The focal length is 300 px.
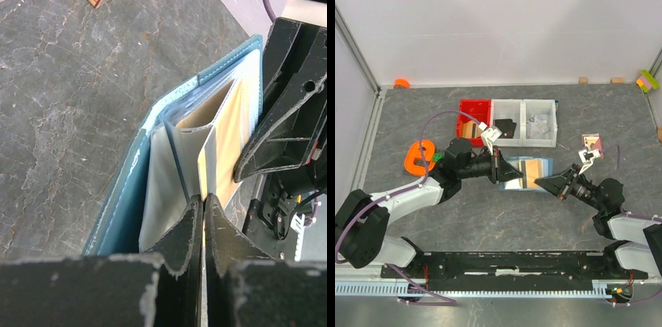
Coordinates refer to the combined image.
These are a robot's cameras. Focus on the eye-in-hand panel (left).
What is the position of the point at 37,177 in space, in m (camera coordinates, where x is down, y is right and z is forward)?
(0.013, -0.109, 0.275)

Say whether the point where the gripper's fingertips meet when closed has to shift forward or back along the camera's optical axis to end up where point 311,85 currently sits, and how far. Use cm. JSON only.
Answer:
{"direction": "forward", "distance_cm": 3.9}

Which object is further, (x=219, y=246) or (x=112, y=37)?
(x=112, y=37)

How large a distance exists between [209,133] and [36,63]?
249 mm

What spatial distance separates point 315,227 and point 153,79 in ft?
1.294

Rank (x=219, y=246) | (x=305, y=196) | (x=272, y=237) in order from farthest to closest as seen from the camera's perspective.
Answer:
(x=305, y=196) > (x=272, y=237) > (x=219, y=246)

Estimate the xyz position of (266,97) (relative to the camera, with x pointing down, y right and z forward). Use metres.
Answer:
(-0.046, 0.072, 0.198)

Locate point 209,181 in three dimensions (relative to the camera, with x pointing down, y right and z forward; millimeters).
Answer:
(9, 22, 140)

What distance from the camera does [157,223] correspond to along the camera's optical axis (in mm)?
132

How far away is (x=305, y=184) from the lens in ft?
1.437

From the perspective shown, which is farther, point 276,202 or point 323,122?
point 276,202

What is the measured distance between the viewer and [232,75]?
0.140 meters

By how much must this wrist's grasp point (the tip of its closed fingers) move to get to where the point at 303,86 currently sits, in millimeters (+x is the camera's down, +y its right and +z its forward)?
(-71, 73, 39)

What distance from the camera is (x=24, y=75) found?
0.299 metres

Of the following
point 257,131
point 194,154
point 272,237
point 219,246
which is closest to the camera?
point 219,246

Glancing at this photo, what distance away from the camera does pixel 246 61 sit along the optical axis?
0.482 ft

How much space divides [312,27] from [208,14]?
1.240 ft

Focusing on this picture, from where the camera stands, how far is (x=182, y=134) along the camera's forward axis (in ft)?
0.406

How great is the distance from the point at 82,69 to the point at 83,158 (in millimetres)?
104

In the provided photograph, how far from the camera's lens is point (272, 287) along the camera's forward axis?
1.18 inches

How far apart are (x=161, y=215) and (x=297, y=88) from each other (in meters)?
0.128

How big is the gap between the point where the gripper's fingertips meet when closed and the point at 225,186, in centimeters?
3.1

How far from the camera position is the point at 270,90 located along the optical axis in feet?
0.658

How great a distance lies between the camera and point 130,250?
12.6 cm

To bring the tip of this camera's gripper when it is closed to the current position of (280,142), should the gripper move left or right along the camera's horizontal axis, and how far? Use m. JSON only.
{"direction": "right", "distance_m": 0.064}

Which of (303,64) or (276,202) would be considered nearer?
(303,64)

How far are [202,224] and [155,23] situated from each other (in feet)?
1.313
